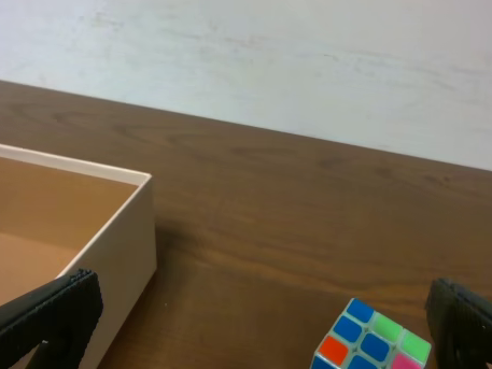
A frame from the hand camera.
Where's the colour cube relative to the claw, left or right?

right

From the camera, how far is the colour cube in mm?

215

